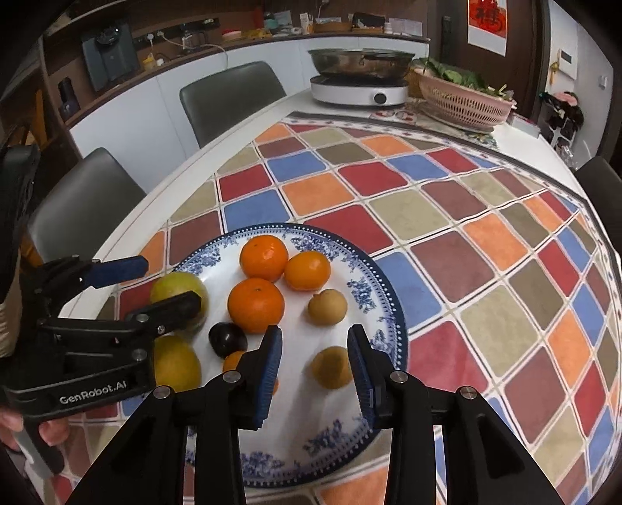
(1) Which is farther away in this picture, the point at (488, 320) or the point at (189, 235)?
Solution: The point at (189, 235)
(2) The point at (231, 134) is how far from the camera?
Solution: 43.2 centimeters
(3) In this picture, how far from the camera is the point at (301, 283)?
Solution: 17.6 centimeters
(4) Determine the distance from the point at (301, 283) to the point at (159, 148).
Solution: 92.4 centimeters
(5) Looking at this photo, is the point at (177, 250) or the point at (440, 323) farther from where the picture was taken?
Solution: The point at (177, 250)
